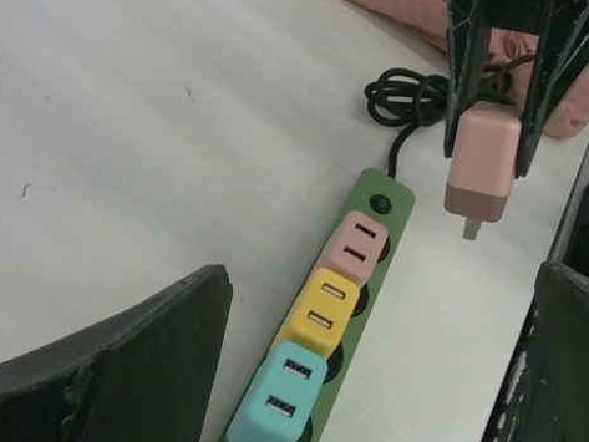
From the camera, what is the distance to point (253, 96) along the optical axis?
43.8 cm

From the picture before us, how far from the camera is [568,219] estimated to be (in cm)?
47.8

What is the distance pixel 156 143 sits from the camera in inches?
15.05

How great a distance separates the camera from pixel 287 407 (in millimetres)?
229

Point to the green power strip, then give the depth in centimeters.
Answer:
(397, 188), 38.7 centimeters

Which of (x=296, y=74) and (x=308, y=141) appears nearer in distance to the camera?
(x=308, y=141)

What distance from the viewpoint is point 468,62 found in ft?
0.703

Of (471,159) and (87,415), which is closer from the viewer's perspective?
(87,415)

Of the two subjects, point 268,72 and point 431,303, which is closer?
point 431,303

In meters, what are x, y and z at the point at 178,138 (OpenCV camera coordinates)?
(-0.078, -0.057, 0.390)

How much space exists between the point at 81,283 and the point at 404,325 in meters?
0.195

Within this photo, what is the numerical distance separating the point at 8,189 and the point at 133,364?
0.270 meters

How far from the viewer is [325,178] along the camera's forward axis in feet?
1.348

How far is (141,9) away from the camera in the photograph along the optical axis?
45.5cm

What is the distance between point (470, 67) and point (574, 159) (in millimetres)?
402

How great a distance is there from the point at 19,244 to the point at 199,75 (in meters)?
0.186

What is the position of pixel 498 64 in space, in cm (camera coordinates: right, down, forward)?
(20.2, -15.6, 50.5)

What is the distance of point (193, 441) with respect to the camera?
5.03 inches
